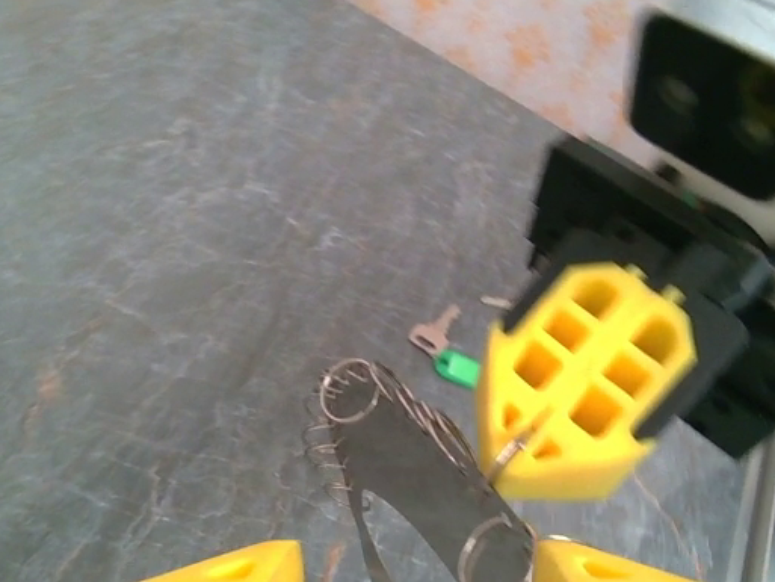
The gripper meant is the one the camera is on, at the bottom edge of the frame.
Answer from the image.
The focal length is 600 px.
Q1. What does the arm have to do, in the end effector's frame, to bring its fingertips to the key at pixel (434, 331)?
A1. 1.1 centimetres to the right / 9.3 centimetres down / 29.7 centimetres forward

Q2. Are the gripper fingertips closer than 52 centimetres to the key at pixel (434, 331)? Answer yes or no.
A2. yes

